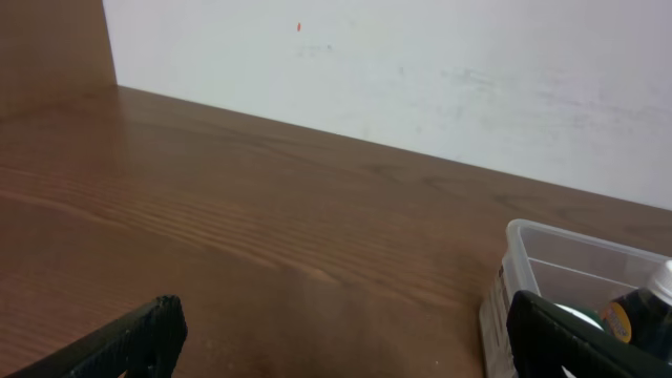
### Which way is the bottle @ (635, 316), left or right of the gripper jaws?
right

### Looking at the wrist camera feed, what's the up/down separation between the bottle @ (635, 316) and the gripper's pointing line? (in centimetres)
down by 11.2

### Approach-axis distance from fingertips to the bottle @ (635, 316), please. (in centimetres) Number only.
10.4

